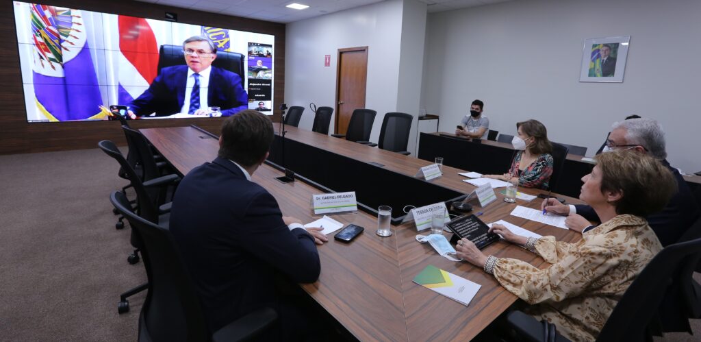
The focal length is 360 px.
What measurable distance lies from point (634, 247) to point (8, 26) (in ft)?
26.0

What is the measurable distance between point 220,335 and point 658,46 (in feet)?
18.0

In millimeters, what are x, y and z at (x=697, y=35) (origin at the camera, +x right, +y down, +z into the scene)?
(3822, -1494, 3971)

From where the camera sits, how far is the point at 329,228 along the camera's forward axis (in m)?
1.64

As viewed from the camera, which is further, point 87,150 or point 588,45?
point 87,150

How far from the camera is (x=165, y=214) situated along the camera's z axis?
2.30m

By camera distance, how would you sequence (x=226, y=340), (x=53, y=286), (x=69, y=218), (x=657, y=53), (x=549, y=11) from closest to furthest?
(x=226, y=340) < (x=53, y=286) < (x=69, y=218) < (x=657, y=53) < (x=549, y=11)

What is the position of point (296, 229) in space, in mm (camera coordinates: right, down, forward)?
(-208, 226, 1396)

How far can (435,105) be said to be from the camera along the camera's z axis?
22.5ft

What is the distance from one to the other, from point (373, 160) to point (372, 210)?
135cm

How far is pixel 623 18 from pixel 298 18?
567cm

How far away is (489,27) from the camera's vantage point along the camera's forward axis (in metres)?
5.87

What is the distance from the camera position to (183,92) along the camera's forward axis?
730 centimetres

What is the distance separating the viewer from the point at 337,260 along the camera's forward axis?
136 centimetres

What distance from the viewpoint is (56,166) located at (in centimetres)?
525

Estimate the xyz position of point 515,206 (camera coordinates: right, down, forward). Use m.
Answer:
(0.96, 0.21, 2.09)

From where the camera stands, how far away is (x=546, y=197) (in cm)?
222

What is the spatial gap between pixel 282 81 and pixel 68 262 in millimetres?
6576

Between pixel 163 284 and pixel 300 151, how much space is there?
2962 millimetres

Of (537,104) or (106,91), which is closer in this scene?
(537,104)

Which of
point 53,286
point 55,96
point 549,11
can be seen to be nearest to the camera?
point 53,286

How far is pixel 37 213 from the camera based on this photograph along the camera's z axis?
11.4 ft
